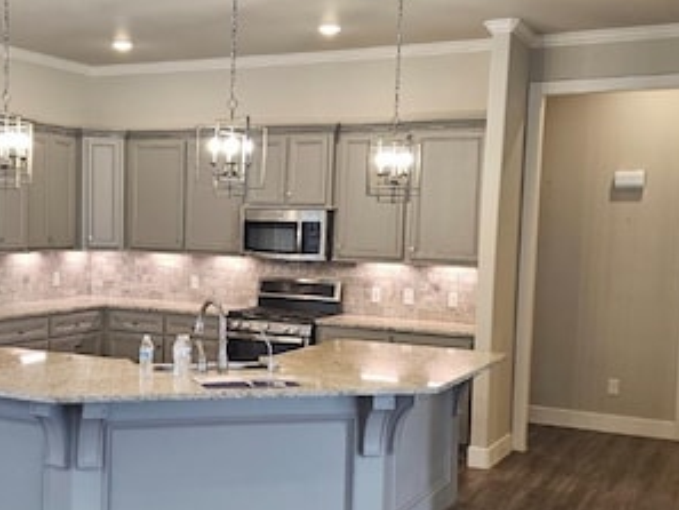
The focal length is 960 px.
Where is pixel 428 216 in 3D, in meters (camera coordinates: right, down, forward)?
(0.63, -0.28, 7.02)

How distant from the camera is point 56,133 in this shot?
25.1 ft

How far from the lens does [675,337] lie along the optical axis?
785cm

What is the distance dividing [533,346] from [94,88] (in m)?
4.46

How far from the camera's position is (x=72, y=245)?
7.94 meters

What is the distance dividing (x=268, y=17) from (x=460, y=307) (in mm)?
2564

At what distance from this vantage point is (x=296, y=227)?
738 centimetres

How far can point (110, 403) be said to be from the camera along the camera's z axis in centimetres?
392

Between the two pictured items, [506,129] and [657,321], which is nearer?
[506,129]

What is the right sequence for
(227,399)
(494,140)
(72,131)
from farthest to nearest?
(72,131), (494,140), (227,399)

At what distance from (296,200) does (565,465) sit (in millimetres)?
2733

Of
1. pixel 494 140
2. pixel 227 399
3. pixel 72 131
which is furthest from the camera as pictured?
pixel 72 131

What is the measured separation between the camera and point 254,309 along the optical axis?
24.9 feet

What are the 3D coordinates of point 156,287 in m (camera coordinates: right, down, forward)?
(-1.62, 0.28, 8.38)

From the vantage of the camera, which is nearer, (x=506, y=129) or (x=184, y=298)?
(x=506, y=129)

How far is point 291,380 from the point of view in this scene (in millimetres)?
4181

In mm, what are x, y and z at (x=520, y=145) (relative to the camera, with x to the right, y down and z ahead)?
(1249, -767, 6976)

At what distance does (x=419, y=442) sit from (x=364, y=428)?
75cm

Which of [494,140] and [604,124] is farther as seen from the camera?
[604,124]

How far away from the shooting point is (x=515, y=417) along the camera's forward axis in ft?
23.6

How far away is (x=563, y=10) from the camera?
20.4 ft

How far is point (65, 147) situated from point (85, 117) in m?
0.78

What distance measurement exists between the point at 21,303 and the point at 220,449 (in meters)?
4.06
